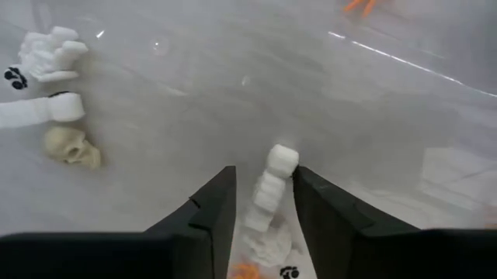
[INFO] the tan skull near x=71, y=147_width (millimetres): 16
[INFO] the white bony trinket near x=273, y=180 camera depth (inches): 4
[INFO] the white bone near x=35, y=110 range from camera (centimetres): 10
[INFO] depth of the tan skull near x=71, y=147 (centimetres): 11
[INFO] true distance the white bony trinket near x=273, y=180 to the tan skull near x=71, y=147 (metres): 0.09
